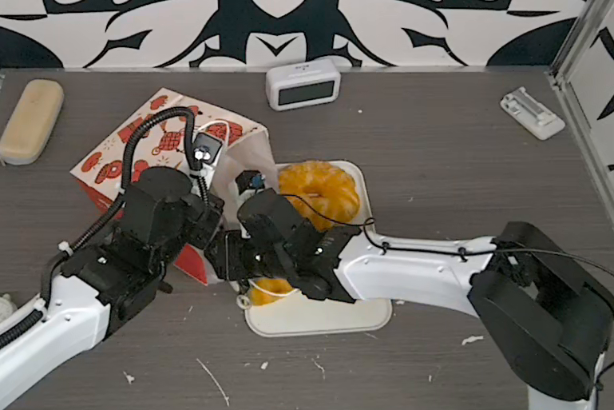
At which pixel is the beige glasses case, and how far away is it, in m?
(33, 118), 1.108 m
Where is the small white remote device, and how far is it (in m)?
(537, 118), 1.135 m
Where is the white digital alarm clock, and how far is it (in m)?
(318, 84), 1.114 m
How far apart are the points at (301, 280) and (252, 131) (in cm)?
24.0
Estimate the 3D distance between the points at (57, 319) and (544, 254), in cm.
42.8
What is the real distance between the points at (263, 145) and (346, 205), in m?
0.204
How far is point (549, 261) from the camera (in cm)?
52.0
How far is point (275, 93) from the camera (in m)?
1.127
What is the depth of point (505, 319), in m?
0.493
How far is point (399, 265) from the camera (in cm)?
59.6
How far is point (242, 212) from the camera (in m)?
0.727
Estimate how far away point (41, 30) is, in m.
1.196
